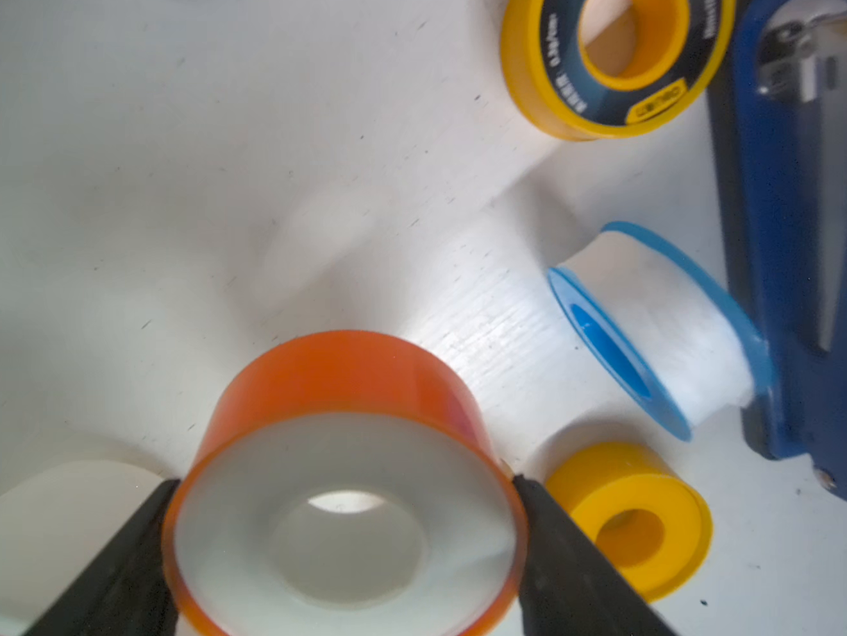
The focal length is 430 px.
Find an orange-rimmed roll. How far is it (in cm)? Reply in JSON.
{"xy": [386, 464], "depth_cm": 8.0}
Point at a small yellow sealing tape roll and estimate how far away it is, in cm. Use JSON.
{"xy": [647, 520], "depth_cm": 16.4}
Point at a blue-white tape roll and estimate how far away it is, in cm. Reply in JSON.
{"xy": [663, 328], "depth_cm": 10.0}
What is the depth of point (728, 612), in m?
0.188
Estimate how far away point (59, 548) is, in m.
0.113
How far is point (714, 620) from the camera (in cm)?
18.9
